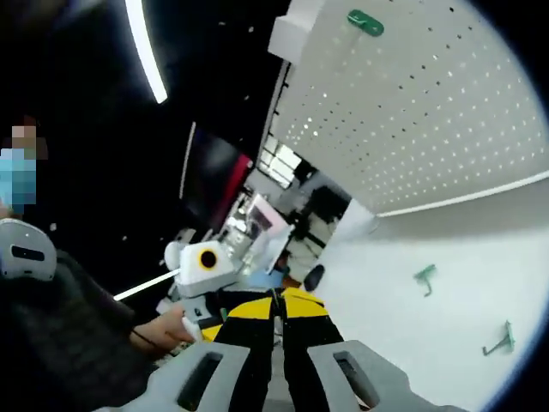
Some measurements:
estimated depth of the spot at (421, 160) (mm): 225
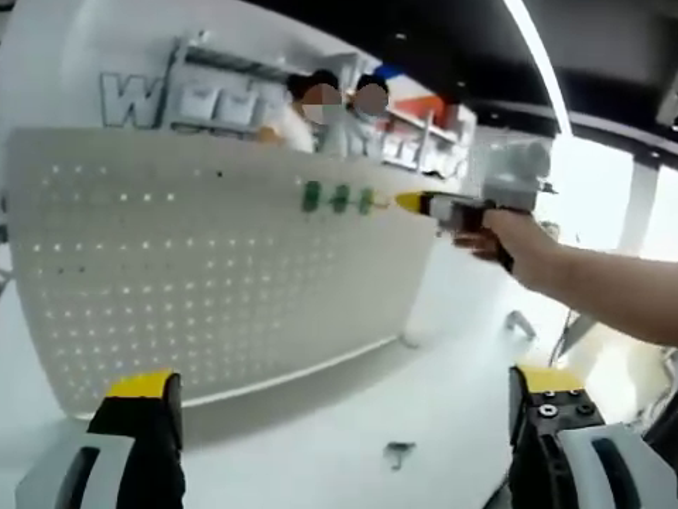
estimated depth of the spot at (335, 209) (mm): 423
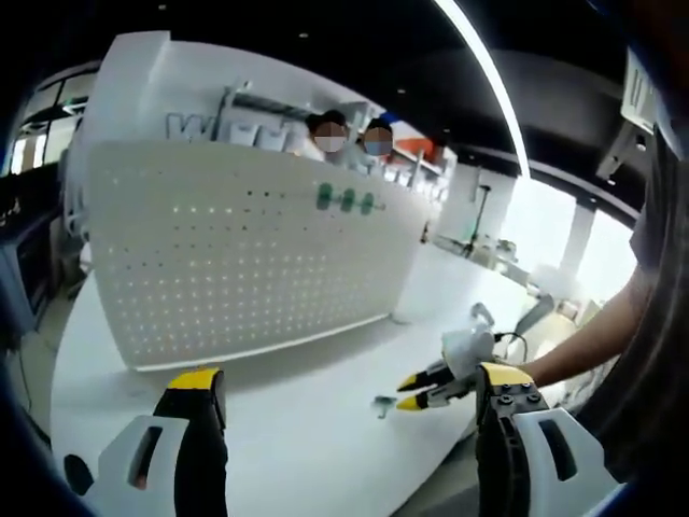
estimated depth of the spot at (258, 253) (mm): 336
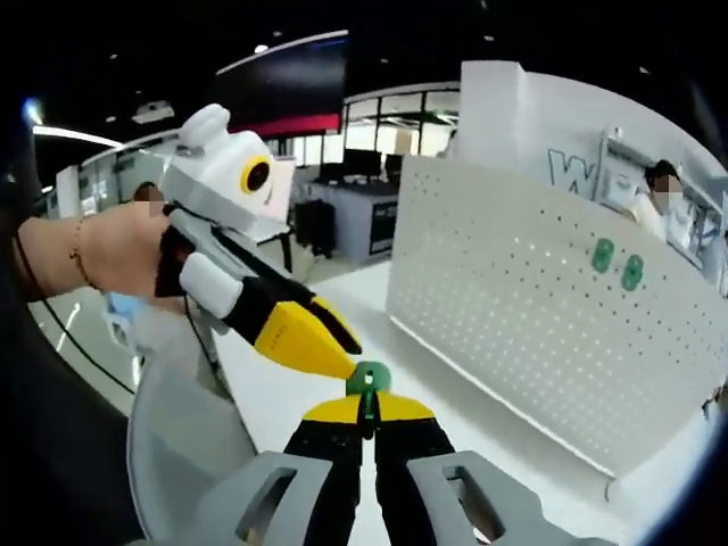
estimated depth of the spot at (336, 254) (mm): 2759
